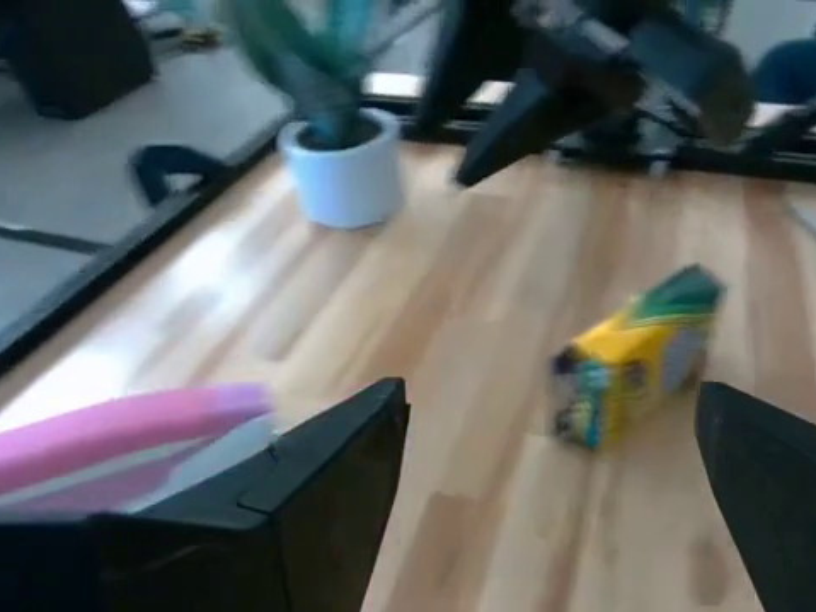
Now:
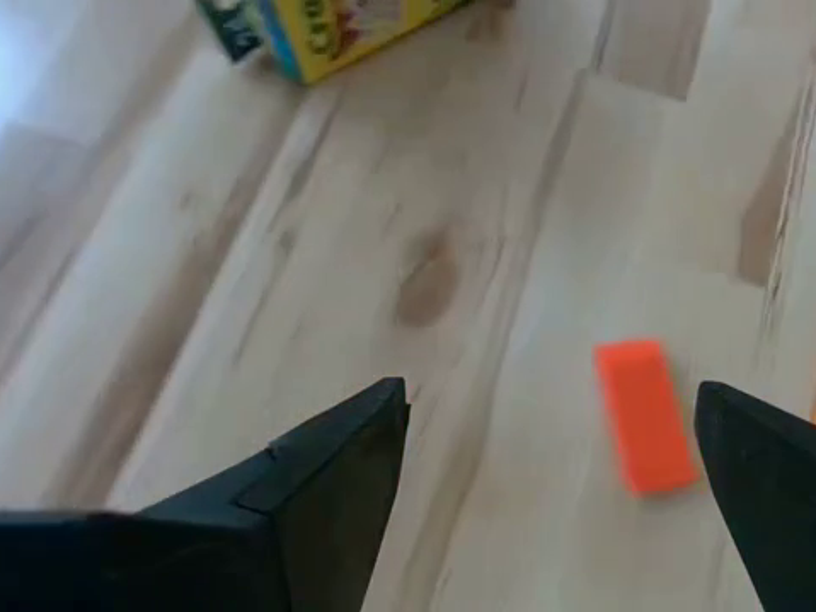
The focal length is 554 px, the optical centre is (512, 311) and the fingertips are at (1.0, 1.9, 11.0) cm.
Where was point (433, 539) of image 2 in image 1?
out of view
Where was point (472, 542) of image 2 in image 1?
out of view
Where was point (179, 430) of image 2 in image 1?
out of view
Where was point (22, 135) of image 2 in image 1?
[441, 499]
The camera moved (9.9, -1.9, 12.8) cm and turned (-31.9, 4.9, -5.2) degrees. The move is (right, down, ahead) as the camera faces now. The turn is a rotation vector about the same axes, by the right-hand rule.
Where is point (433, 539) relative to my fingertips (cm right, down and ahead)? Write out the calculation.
In image 1: out of view, so can't triangulate
Depth by eye: about 16.8 cm
Right of the camera = (x - centre x) * depth / focal length = (433 - 512) * 16.8 / 554 = -2.4 cm
Down from the camera = (y - centre y) * depth / focal length = (539 - 311) * 16.8 / 554 = 6.9 cm
From the fingertips = (right, down, depth) - fingertips = (-2.4, 6.9, 16.8) - (1.0, 1.9, 11.0) = (-3.4, 5.0, 5.8) cm
Between the fingers? no
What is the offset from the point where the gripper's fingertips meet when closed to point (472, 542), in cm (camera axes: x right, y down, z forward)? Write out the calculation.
In image 1: out of view, so can't triangulate
Depth by eye: about 16.9 cm
Right of the camera = (x - centre x) * depth / focal length = (472 - 512) * 16.9 / 554 = -1.2 cm
Down from the camera = (y - centre y) * depth / focal length = (542 - 311) * 16.9 / 554 = 7.0 cm
From the fingertips = (right, down, depth) - fingertips = (-1.2, 7.0, 16.9) - (1.0, 1.9, 11.0) = (-2.2, 5.1, 5.9) cm
Between the fingers? no
